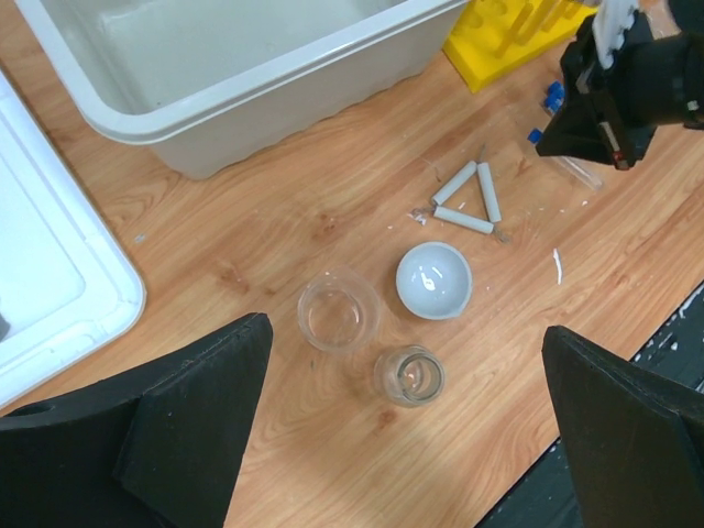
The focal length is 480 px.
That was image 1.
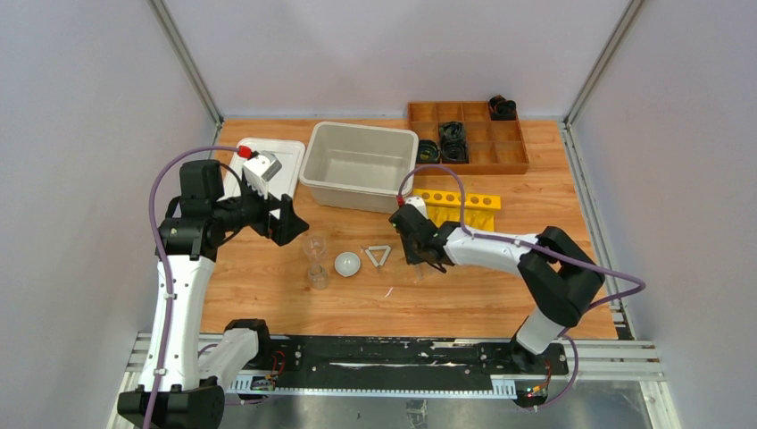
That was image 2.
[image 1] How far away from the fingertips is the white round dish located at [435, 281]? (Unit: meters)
My estimate: 0.253m.
